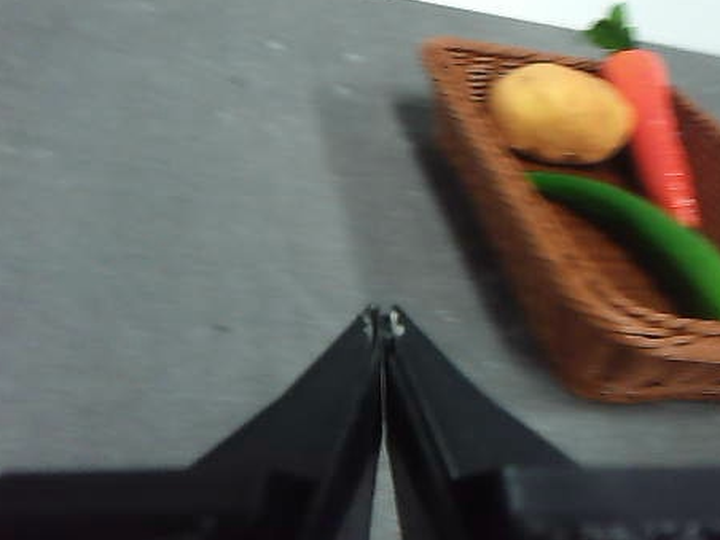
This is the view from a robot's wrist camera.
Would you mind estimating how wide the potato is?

6 cm, roughly.

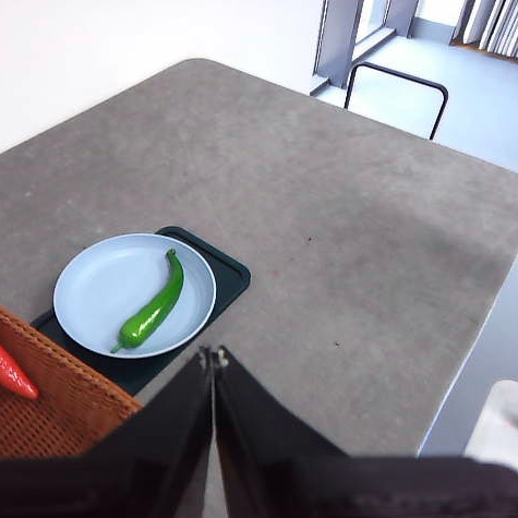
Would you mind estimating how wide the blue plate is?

20 cm, roughly.

